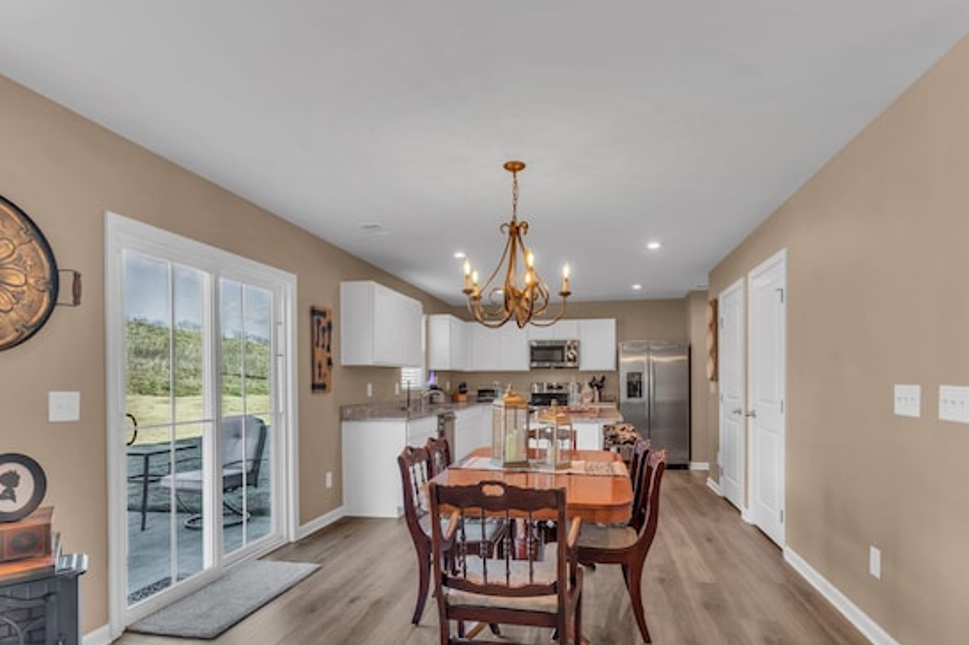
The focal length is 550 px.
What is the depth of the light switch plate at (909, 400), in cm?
237.5
